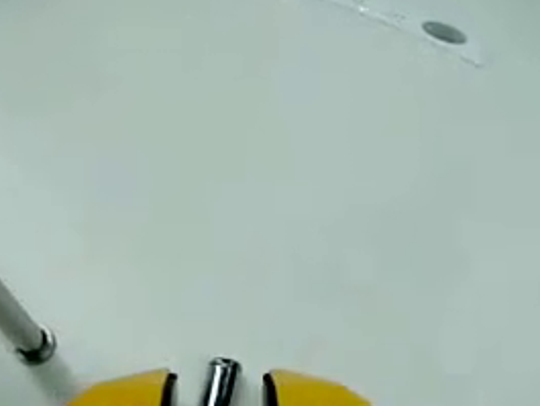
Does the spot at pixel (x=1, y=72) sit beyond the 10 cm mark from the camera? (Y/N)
Y
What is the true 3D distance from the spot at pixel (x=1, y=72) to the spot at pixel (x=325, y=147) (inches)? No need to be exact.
Just about 9 in.
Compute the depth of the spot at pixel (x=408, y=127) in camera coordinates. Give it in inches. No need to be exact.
9 in, roughly.
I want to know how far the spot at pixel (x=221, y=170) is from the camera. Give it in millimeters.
That's 206 mm.
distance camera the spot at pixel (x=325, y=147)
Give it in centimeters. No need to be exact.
The camera is 22 cm from the spot at pixel (x=325, y=147).
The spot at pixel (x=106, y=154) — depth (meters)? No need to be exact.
Somewhere near 0.21 m.
